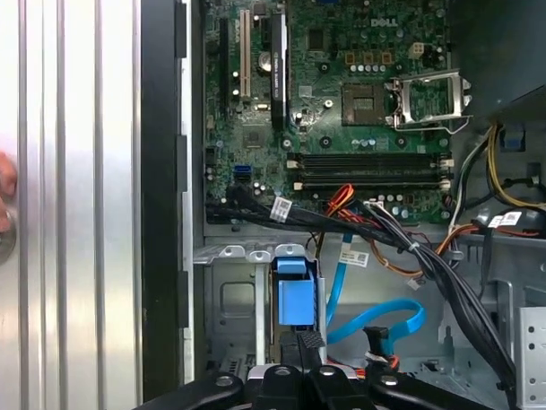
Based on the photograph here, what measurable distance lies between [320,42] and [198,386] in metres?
0.344

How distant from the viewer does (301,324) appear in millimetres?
210

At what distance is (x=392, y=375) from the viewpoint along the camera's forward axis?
11.1 cm

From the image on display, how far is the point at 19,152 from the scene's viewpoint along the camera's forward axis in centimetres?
37.3

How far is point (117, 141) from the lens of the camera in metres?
0.375

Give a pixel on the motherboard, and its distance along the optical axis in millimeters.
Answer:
(350,91), 357 millimeters

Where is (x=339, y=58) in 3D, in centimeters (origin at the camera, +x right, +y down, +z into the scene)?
(6.7, -14.8, 36.0)

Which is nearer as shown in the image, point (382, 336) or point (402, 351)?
point (382, 336)

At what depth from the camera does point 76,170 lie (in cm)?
37.4

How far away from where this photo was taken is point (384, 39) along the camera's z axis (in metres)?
0.359

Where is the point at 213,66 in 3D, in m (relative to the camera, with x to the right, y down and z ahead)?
(-0.059, -0.138, 0.359)

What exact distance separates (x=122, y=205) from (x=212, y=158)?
0.112 m

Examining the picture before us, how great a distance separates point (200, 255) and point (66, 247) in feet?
0.724

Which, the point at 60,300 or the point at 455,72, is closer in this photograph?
the point at 455,72

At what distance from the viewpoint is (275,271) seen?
21.5 centimetres

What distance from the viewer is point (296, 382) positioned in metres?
0.106

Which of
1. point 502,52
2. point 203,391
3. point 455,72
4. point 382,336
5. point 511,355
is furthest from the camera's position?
point 455,72

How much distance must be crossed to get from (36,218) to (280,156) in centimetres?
26.4

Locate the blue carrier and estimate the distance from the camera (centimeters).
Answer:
[291,292], 21.1 centimeters
